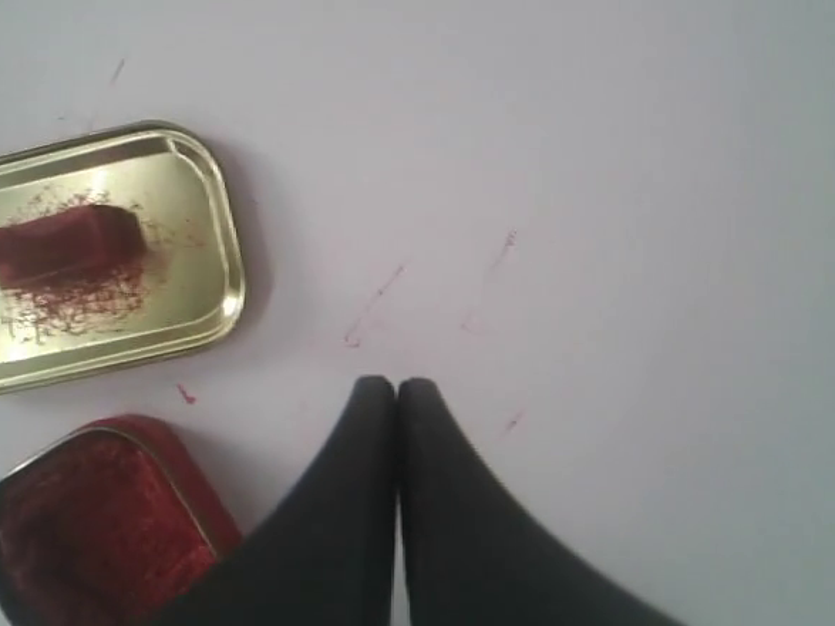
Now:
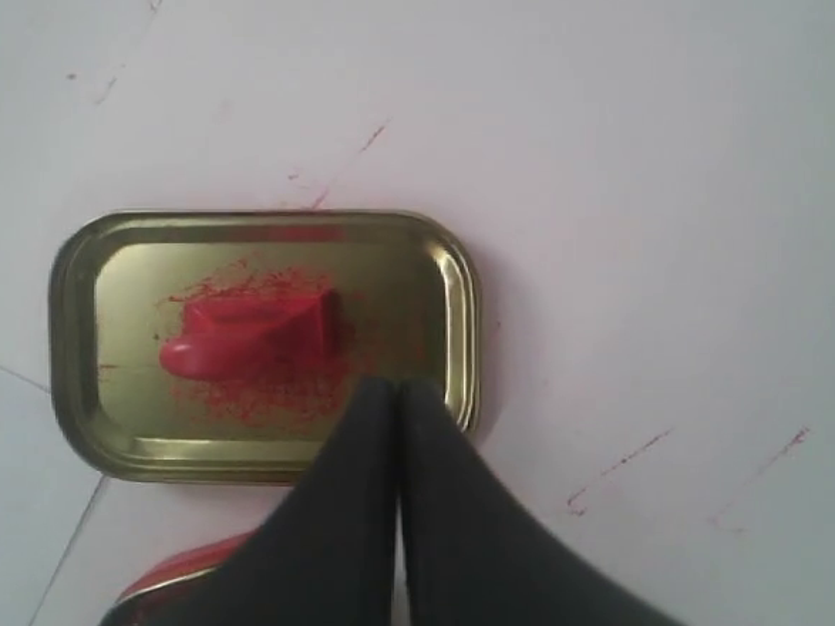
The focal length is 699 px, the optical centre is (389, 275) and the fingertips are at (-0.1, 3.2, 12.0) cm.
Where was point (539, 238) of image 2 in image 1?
[271, 125]
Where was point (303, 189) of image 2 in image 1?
[72, 125]
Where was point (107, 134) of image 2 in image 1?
out of view
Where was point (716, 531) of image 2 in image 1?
[466, 333]
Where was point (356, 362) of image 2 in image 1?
[149, 262]
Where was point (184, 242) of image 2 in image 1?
out of view
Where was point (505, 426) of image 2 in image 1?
[279, 292]
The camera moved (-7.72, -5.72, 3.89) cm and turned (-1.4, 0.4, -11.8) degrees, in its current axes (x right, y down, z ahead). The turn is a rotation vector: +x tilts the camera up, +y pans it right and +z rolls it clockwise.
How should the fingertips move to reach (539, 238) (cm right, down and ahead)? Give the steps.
In image 1: (271, 125)
Lens distortion: small
Without the rotation = (271, 125) rotated by (1.4, -0.4, 11.8) degrees = (300, 85)
Shift in x = 300 - 539 = -239 px
Pixels from centre = 300 - 389 = -89 px
Depth = (focal length * move right - pixels from centre * move ahead) / shift = (699 * (-7.72) - (-89) * 3.89) / (-239) = (-5396.28 - (-346.21)) / (-239) = -5050.07 / (-239) = 21.1 cm
Right of the camera = (x - centre x) * depth / focal length = (539 - 389) * 21.1 / 699 = 4.5 cm
Down from the camera = (y - centre y) * depth / focal length = (238 - 275) * 21.1 / 699 = -1.1 cm
Offset = (right, down, depth) - fingertips = (4.5, -1.1, 21.1) - (-0.1, 3.2, 12.0) = (4.6, -4.3, 9.1) cm
If I closed now, would that point be between the fingertips? no
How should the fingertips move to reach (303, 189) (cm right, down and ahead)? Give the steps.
In image 1: (72, 125)
Lens distortion: small
Without the rotation = (72, 125) rotated by (1.4, -0.4, 11.8) degrees = (104, 44)
Shift in x = 104 - 303 = -199 px
Pixels from centre = 104 - 389 = -285 px
Depth = (focal length * move right - pixels from centre * move ahead) / shift = (699 * (-7.72) - (-285) * 3.89) / (-199) = (-5396.28 - (-1108.65)) / (-199) = -4287.63 / (-199) = 21.5 cm
Right of the camera = (x - centre x) * depth / focal length = (303 - 389) * 21.5 / 699 = -2.6 cm
Down from the camera = (y - centre y) * depth / focal length = (189 - 275) * 21.5 / 699 = -2.6 cm
Offset = (right, down, depth) - fingertips = (-2.6, -2.6, 21.5) - (-0.1, 3.2, 12.0) = (-2.5, -5.8, 9.5) cm
If I closed now, would that point be between the fingertips? no
